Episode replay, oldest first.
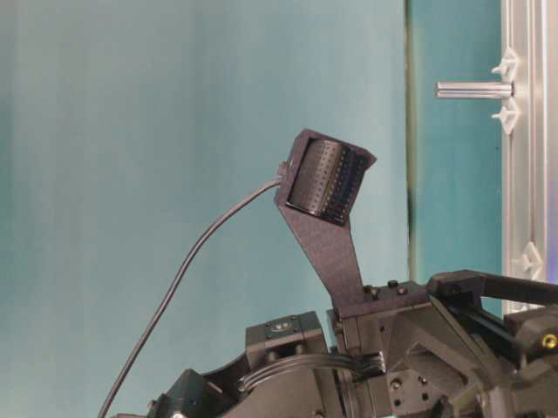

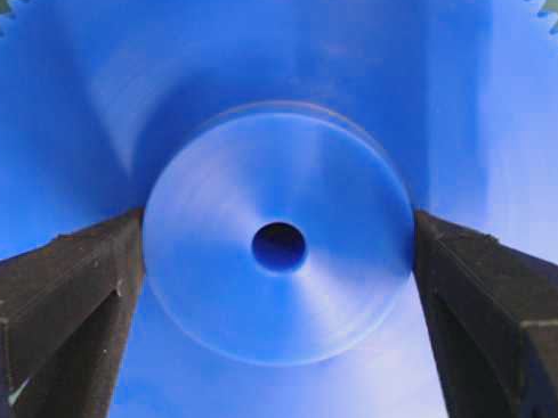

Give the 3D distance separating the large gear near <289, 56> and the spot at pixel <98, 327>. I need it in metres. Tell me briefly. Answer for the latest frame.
Somewhere around 0.069m.

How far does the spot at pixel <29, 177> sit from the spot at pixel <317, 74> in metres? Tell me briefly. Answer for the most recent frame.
0.069m

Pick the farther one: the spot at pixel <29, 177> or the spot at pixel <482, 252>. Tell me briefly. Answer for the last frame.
The spot at pixel <29, 177> is further away.

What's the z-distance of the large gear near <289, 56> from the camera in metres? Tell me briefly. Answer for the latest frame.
Estimated at 0.158m.

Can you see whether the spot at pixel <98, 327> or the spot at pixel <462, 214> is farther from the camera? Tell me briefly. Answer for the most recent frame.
The spot at pixel <462, 214> is more distant.

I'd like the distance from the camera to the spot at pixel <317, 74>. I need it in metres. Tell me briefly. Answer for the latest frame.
The camera is 0.159m from the spot at pixel <317, 74>.

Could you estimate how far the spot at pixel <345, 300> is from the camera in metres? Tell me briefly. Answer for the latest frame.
That's 0.166m.

